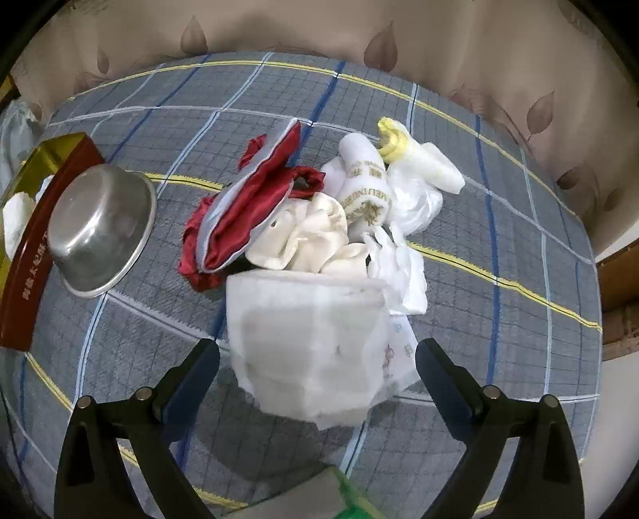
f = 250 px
**What's the range from the camera to point (309, 309)?
A) 10 cm
B) 15 cm**
A

**Depth to point (475, 411), please.
A) 5 cm
B) 9 cm**
A

**Please compute the straight-line distance between point (279, 224) and point (428, 208).
A) 7 cm
B) 11 cm**
B

**Depth estimate for point (304, 353), please.
A) 49 cm
B) 17 cm
C) 10 cm
D) 29 cm**
C

